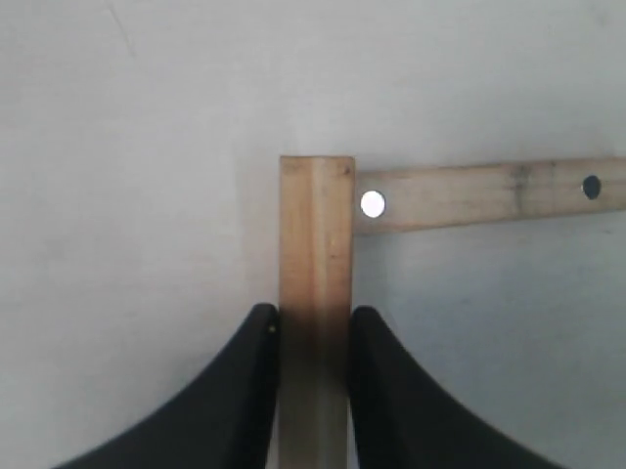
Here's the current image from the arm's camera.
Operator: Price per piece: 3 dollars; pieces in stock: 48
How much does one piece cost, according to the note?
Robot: One piece costs 3 dollars.
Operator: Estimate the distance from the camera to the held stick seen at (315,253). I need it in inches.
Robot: about 4.4 inches
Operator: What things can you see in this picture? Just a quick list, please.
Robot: Two wooden strips, black gripper fingers, a pale surface
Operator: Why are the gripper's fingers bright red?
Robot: The gripper's fingers are actually black, not red.
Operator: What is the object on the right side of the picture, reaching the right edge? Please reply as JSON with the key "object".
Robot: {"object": "flat wooden strip with holes"}
